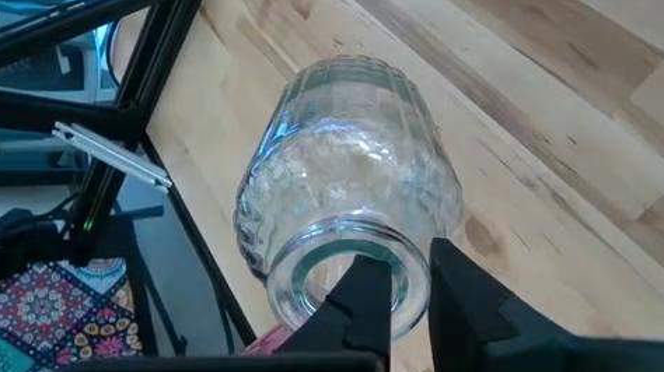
Prompt: Need the camera-distance difference: pixel (9,320) minus pixel (471,237).
A: 45.5 centimetres
B: 167.8 centimetres
C: 23.7 centimetres
D: 87.4 centimetres
Response: B

Prompt: Pixel (175,140) is it farther from camera than pixel (252,63)?
A: Yes
B: No
Response: A

Prompt: distance from camera to pixel (460,256)?
A: 4.4 centimetres
B: 9.4 centimetres
Response: B

Prompt: distance from pixel (471,237) to pixel (570,157)?
A: 8.4 centimetres
B: 13.2 centimetres
C: 3.5 centimetres
D: 5.4 centimetres
Response: A

